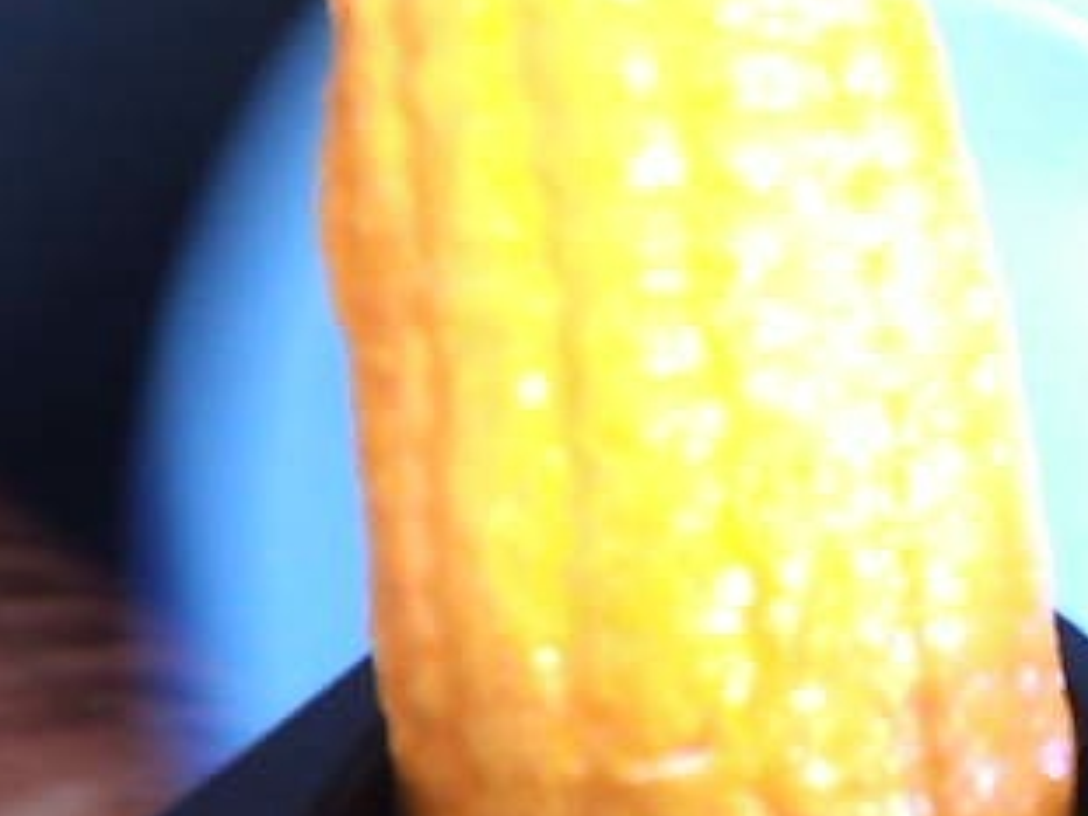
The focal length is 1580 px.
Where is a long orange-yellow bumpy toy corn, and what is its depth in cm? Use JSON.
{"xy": [718, 635], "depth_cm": 8.6}
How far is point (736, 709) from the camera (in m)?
0.085
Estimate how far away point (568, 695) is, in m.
0.088
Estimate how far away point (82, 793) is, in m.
0.220
